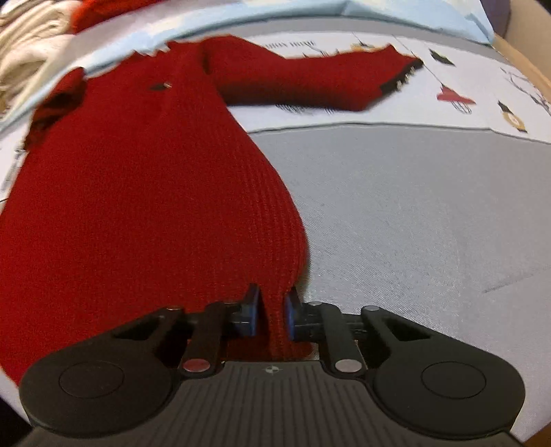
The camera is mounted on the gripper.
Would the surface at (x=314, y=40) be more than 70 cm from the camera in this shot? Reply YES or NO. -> NO
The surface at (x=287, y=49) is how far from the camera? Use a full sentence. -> From where the picture was taken, the surface at (x=287, y=49) is about 36.6 cm away.
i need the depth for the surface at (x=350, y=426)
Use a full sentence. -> The distance from the camera to the surface at (x=350, y=426) is 3.8 cm.
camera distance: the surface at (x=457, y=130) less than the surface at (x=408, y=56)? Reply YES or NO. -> YES
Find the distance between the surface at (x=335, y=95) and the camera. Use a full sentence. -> The surface at (x=335, y=95) has a depth from the camera of 26.9 cm.
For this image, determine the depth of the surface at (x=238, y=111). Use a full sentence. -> The scene depth at the surface at (x=238, y=111) is 28.8 cm.
